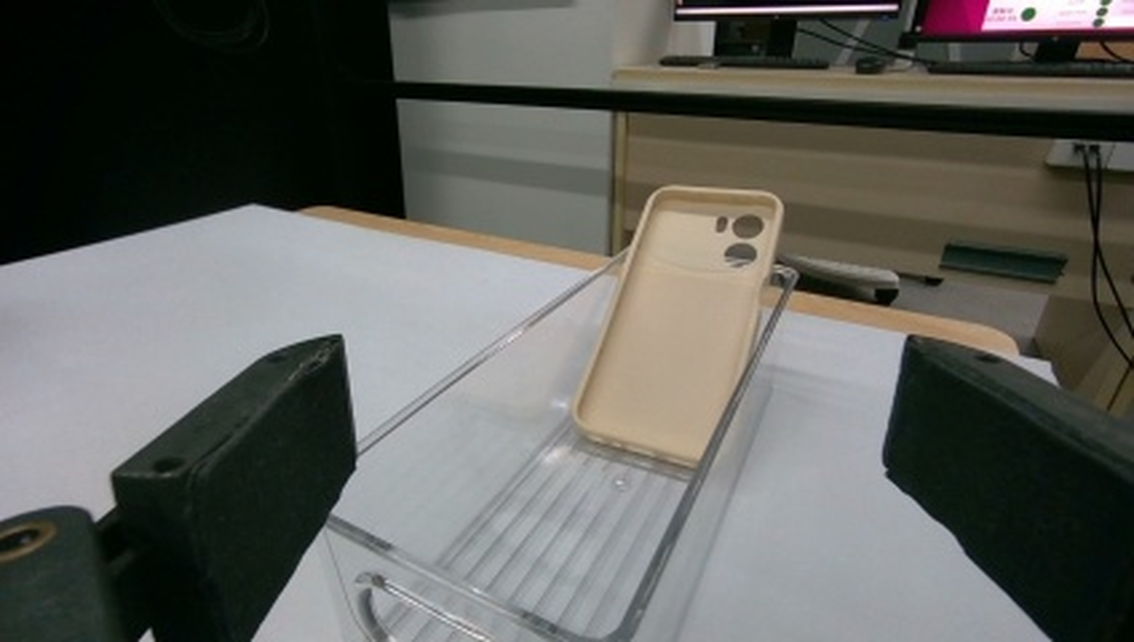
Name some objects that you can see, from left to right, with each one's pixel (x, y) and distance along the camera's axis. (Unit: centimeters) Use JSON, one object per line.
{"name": "clear plastic bin", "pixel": [480, 509], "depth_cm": 24.8}
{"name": "beige phone case", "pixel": [683, 316], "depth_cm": 31.6}
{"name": "black keyboard", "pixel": [752, 62], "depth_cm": 153.1}
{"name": "black keyboard", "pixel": [937, 68], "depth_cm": 131.6}

